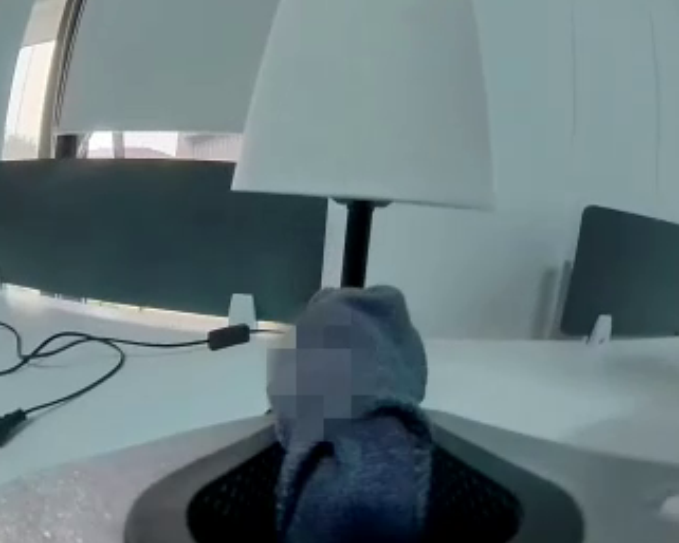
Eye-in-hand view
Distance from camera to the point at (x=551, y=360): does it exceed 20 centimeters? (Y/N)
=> Y.
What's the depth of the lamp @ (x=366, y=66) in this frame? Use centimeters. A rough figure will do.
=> 12 centimeters.
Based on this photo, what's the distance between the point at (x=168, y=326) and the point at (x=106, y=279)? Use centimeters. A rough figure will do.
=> 14 centimeters.
